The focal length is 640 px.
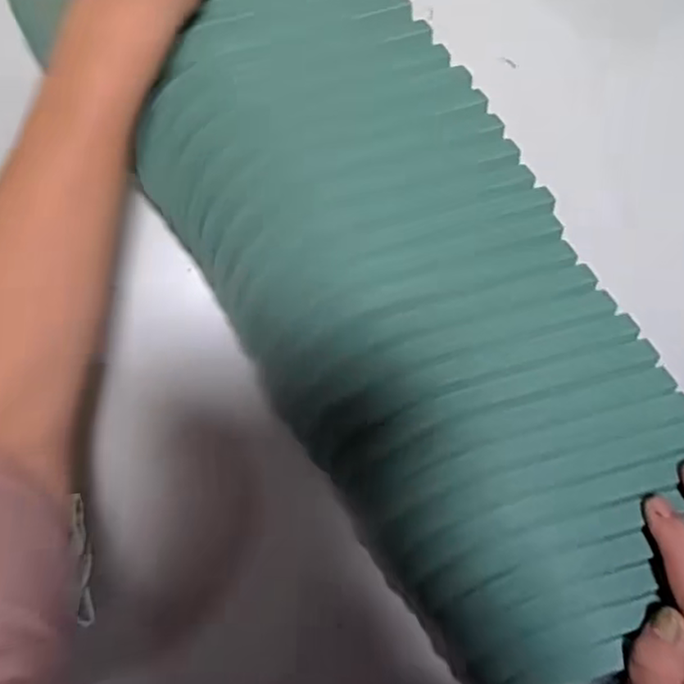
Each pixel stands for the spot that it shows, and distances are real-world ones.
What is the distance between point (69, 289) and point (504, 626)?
296 mm

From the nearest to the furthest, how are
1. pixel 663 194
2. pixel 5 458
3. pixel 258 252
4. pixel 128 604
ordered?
1. pixel 5 458
2. pixel 258 252
3. pixel 128 604
4. pixel 663 194

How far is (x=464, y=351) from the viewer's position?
0.36m

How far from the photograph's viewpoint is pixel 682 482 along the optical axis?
36.6 cm

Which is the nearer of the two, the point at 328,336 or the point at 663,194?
the point at 328,336

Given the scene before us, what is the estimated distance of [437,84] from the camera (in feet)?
1.13

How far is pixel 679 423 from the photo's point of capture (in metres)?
0.37

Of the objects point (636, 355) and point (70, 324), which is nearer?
point (70, 324)

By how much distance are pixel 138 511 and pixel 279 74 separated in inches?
12.02

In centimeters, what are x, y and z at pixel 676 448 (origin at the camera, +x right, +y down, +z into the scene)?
(17.1, 5.1, 37.2)

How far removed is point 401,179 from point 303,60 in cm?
8.5

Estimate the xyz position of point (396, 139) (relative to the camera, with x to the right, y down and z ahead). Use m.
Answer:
(0.029, -0.112, 0.343)

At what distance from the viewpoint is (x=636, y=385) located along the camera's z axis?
37.1 centimetres

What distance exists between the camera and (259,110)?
33.0cm

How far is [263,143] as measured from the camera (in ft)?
1.09

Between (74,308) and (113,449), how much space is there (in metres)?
0.20

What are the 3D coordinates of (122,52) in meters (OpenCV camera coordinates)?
(-0.100, -0.132, 0.263)

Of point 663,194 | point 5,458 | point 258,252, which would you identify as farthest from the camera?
point 663,194

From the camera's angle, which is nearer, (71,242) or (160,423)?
(71,242)

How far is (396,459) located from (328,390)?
0.05 meters

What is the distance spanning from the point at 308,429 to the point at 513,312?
13.2 centimetres

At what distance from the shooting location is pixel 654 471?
1.221 feet

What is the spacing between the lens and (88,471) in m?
0.44
